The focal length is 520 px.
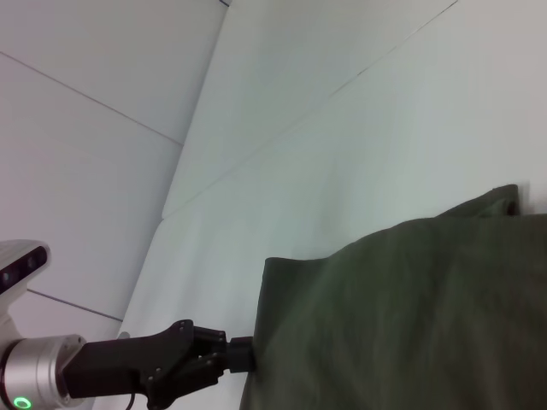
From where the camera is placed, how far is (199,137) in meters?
1.013

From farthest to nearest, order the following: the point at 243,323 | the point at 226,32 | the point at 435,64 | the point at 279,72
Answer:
the point at 226,32 → the point at 279,72 → the point at 243,323 → the point at 435,64

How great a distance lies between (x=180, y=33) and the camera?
1.173 metres

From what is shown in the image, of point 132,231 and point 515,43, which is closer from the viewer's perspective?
point 515,43

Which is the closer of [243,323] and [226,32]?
[243,323]

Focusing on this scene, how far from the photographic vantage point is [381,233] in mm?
324

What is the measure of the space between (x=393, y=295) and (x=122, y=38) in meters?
0.973

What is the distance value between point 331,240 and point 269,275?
0.073 metres

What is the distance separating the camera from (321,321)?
333 millimetres

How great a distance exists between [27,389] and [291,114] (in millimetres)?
420

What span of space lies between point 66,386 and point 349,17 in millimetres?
495

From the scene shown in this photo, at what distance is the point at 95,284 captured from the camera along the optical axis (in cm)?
95.0

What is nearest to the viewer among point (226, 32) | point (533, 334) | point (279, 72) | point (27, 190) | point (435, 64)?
point (533, 334)

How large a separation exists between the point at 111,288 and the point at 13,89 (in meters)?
0.402

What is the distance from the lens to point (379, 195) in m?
0.425

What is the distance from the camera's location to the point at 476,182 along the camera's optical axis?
1.113 ft

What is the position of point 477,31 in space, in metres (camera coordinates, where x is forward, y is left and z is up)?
(0.405, -0.154, 0.137)

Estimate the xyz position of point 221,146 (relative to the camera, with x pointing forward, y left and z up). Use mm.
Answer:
(865, 95, 102)

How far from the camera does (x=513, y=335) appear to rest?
9.21 inches

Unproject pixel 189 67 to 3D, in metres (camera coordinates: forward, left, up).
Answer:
(1.171, 0.200, 0.315)

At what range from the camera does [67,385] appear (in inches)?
16.22

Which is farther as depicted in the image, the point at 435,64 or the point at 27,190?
the point at 27,190

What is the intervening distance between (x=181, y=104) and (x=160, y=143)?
11.2cm
